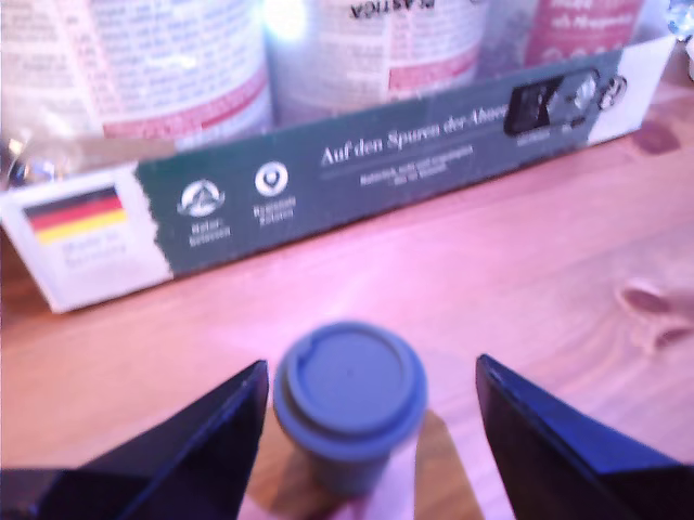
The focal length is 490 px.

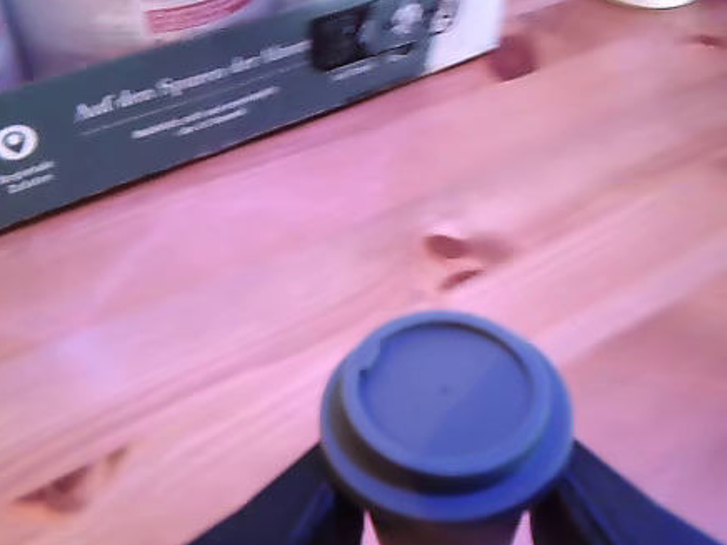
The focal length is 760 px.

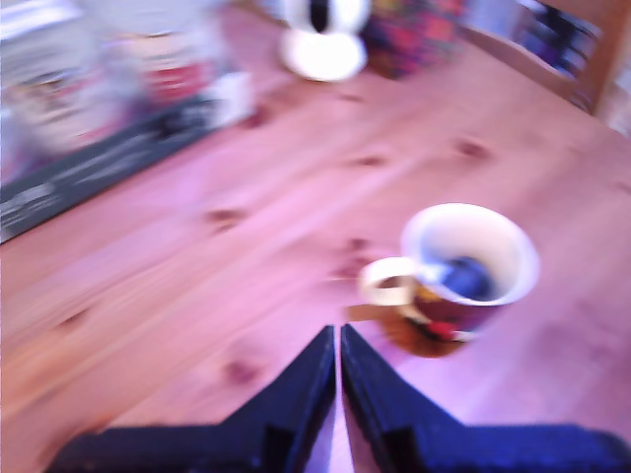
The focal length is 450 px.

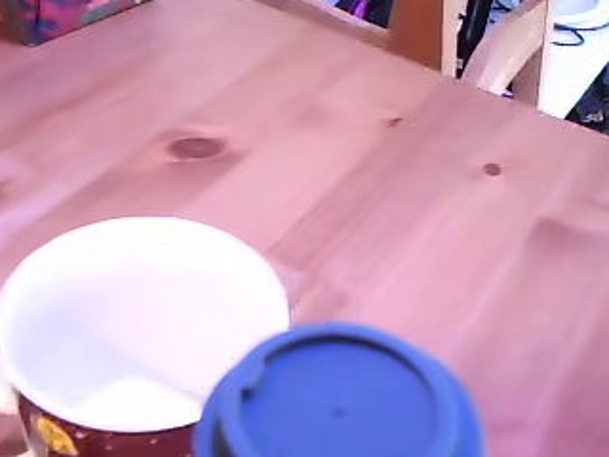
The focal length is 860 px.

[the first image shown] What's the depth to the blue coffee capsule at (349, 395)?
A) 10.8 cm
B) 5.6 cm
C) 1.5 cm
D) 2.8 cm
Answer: A
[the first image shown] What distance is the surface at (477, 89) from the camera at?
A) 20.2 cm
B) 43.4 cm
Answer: A
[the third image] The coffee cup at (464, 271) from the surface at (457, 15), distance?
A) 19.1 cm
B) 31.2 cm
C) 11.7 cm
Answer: B
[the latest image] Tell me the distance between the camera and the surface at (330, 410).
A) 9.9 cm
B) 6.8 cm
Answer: A
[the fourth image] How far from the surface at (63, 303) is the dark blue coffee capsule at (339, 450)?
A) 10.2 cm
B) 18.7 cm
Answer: B
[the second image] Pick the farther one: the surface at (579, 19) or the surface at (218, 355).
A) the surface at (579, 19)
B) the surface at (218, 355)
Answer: A
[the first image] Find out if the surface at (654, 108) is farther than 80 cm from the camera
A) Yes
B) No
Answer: B
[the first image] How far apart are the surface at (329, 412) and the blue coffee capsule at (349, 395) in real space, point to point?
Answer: 0.6 cm.
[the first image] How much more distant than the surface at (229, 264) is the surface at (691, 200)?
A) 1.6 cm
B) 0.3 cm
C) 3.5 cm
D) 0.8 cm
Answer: C
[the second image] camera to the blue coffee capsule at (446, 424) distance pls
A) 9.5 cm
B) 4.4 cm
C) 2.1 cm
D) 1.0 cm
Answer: A
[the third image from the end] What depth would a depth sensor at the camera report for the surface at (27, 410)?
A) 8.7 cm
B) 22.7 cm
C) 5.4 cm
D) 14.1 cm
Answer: B
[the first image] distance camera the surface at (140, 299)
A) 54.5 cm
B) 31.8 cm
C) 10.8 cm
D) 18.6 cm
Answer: D
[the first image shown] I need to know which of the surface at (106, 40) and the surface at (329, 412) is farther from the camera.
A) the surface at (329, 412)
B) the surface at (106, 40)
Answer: B
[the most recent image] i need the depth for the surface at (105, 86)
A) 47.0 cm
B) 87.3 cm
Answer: A
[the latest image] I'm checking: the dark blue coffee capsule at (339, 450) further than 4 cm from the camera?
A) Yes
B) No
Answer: A
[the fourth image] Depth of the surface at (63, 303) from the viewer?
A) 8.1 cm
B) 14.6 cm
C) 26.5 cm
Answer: C
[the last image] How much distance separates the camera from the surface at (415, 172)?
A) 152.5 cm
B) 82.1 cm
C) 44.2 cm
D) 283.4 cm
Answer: C
